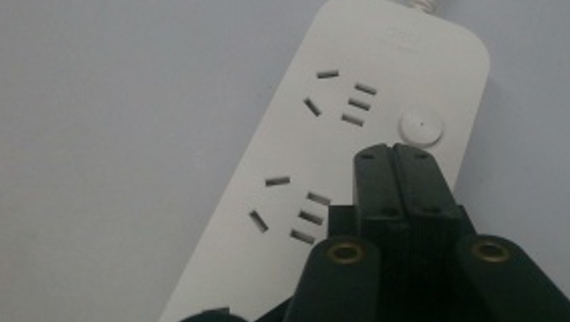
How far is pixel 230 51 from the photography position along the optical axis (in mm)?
195

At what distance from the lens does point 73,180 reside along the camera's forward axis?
179 millimetres

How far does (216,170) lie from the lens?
17.6 centimetres

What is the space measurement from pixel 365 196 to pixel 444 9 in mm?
148

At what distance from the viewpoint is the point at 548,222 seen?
157 millimetres

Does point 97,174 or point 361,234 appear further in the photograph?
point 97,174

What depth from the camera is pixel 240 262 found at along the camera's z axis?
13.1 centimetres

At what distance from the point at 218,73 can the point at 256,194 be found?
0.242 ft

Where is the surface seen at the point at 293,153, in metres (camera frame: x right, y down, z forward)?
(0.003, -0.002, 0.142)

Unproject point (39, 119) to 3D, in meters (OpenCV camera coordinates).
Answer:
(-0.098, -0.017, 0.190)

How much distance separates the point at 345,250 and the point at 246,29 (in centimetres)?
14.8

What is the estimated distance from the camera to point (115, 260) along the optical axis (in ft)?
0.547

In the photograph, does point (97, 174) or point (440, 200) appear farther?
point (97, 174)

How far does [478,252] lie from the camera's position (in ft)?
0.219

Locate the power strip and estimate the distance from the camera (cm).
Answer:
(339, 143), 14.2 cm

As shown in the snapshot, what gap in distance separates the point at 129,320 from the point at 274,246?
0.064 meters

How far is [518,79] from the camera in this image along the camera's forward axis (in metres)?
0.179

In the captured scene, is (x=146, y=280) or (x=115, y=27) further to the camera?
(x=115, y=27)

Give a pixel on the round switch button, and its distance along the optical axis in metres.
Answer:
(421,127), 0.140 metres
